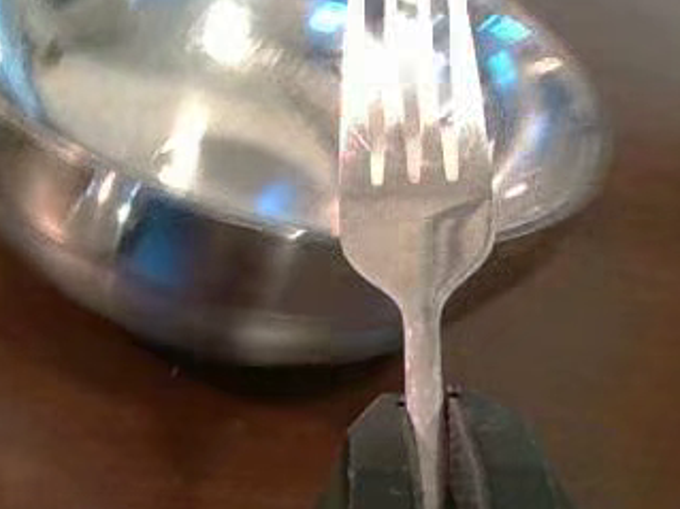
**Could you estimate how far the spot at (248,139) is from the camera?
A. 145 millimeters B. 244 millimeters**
B

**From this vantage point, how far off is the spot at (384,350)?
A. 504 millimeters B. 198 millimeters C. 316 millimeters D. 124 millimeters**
B

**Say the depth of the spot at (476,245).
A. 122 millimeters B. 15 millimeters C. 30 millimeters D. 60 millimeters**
A

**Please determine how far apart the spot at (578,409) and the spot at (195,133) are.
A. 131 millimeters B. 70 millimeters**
A

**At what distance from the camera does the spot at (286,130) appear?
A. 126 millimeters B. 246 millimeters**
B

